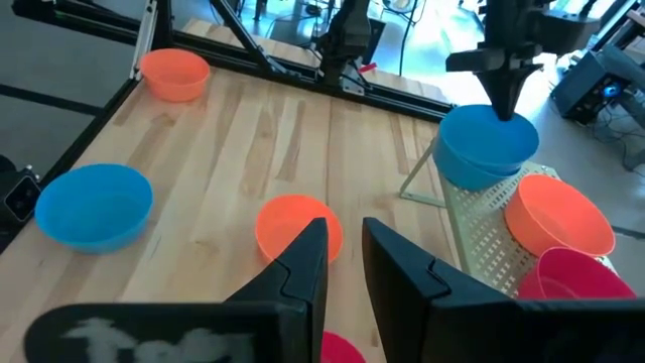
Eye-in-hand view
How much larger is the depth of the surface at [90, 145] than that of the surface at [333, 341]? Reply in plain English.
Seen from the camera, the surface at [90, 145] lies further off than the surface at [333, 341] by about 0.13 metres.
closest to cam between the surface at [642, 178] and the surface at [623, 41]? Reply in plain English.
Looking at the surface at [642, 178] and the surface at [623, 41], what sits nearer the lens is the surface at [642, 178].
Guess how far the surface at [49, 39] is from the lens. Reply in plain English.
The distance from the camera to the surface at [49, 39] is 1.97 metres.
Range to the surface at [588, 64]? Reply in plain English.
The scene depth at the surface at [588, 64] is 3.16 metres.
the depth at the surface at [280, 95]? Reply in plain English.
The z-distance from the camera to the surface at [280, 95] is 0.71 metres.
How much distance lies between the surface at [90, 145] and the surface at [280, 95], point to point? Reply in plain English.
The Euclidean distance from the surface at [90, 145] to the surface at [280, 95] measures 0.36 metres.
